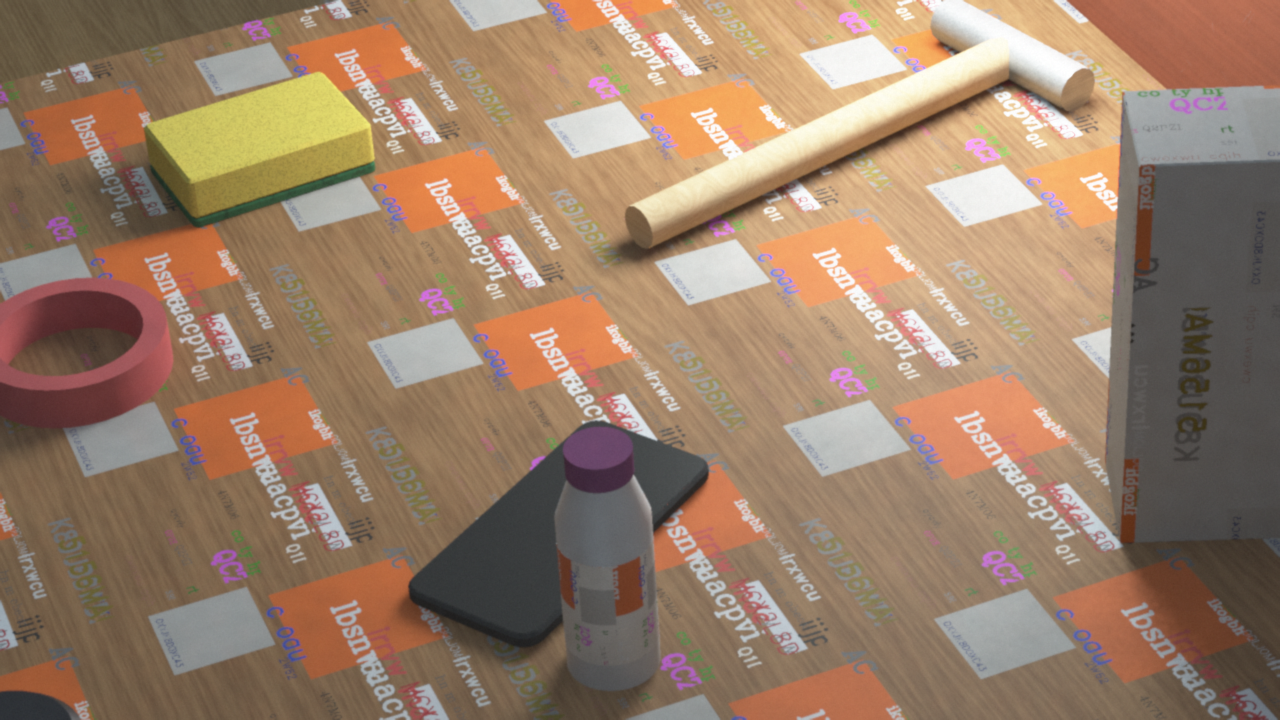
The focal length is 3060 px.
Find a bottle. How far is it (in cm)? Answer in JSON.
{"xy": [606, 564], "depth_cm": 132.0}
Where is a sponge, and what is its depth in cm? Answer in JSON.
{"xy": [259, 149], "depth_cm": 169.1}
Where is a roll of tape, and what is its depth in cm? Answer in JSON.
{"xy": [93, 386], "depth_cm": 153.4}
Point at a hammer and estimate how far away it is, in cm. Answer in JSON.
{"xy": [870, 119], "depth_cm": 170.5}
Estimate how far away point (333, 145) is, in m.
1.70
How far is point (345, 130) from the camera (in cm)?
170.3
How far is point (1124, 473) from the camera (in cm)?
140.3
